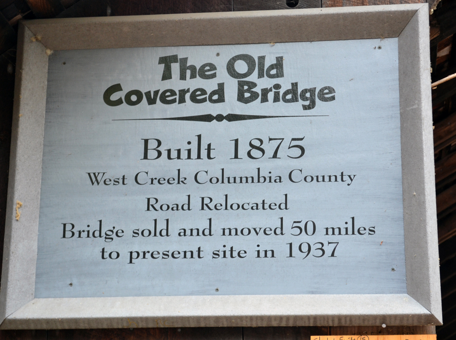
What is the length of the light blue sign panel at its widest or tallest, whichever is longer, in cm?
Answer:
60.0 centimeters
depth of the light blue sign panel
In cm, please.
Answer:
106.2 centimeters
